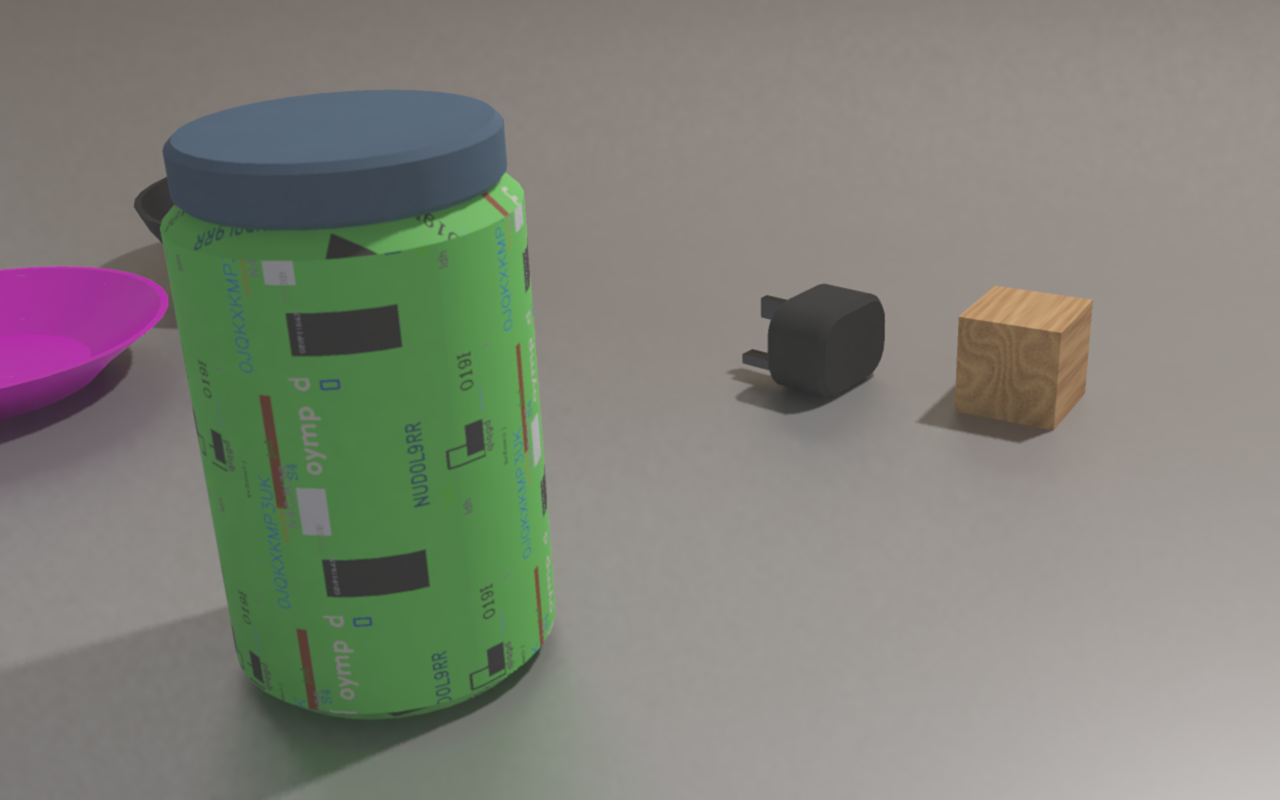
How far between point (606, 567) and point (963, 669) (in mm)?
111

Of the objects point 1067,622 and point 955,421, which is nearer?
point 1067,622

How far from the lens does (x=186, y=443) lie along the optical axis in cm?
53.0

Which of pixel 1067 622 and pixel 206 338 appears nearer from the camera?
pixel 206 338

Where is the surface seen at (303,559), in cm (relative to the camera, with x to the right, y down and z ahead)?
(-7.9, 3.8, 34.7)

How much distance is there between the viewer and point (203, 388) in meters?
0.344

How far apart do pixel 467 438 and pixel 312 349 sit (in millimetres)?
43

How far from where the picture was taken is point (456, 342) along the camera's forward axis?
33.5 centimetres

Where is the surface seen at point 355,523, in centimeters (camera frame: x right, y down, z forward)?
(-6.6, 2.9, 34.2)

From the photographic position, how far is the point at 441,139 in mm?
328

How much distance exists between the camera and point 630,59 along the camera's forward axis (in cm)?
117.5

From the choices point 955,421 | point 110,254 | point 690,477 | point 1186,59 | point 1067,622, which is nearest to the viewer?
point 1067,622

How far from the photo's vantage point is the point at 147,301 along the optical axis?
2.016ft

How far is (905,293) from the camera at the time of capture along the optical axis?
64.4 centimetres

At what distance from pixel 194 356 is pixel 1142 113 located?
0.745m

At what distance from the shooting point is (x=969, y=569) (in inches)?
16.77

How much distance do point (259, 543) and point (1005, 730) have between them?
185 millimetres
